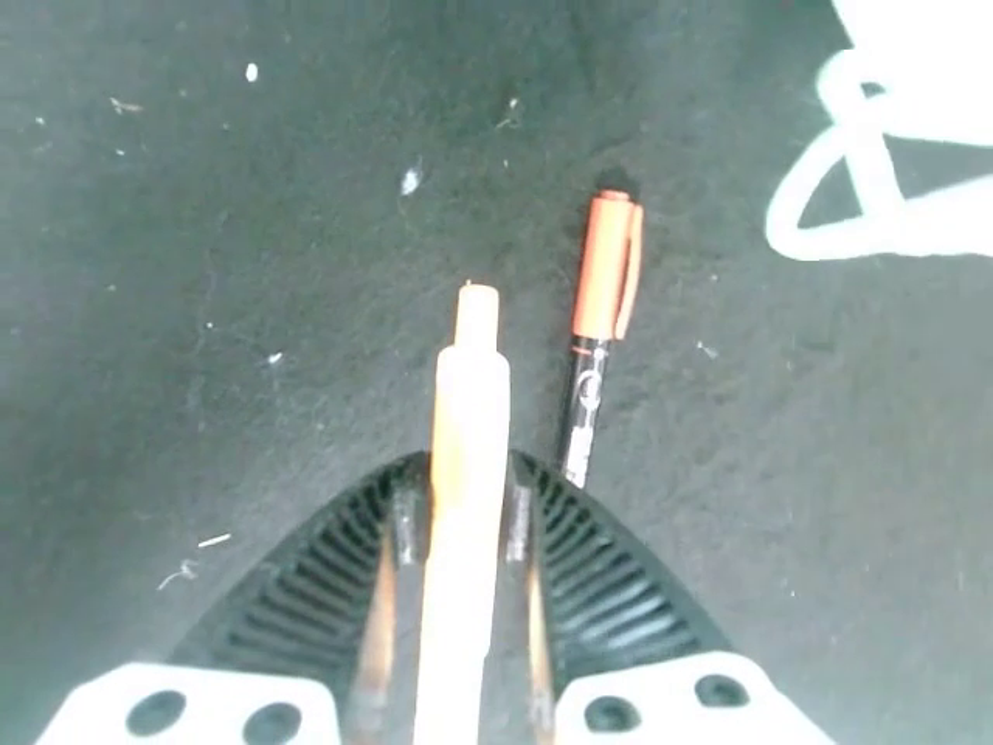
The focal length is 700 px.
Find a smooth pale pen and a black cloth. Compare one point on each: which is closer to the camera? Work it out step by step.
Smooth pale pen: pixel (464, 405), depth ≈ 12.3 cm
Black cloth: pixel (186, 233), depth ≈ 18.5 cm
Depths: 12.3 < 18.5
Closer: smooth pale pen
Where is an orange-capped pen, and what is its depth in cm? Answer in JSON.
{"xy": [596, 342], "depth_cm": 21.5}
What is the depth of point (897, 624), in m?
0.27
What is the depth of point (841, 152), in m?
0.22
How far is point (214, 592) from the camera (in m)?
0.21
